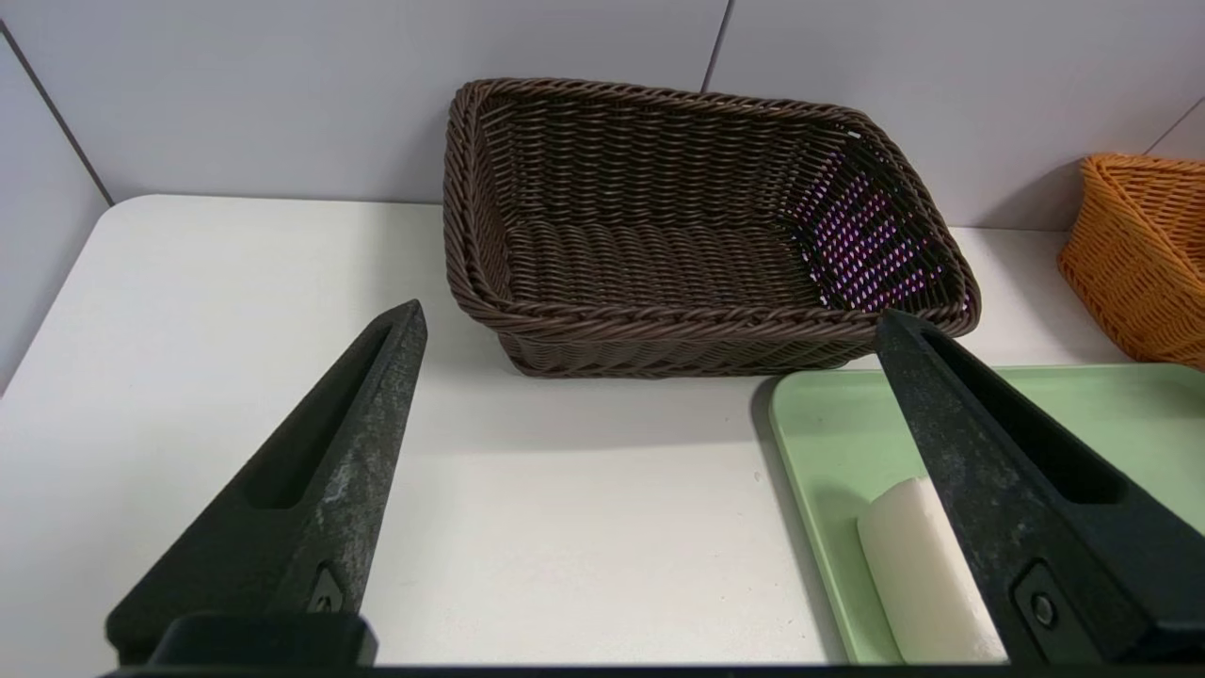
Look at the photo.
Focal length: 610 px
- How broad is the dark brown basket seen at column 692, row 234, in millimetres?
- Something like 189 millimetres.
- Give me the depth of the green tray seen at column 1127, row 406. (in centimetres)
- Its depth is about 44.1 centimetres.
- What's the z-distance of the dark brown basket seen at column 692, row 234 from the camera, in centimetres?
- About 46.6 centimetres from the camera.
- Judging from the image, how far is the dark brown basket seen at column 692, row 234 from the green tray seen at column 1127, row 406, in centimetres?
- They're about 34.4 centimetres apart.
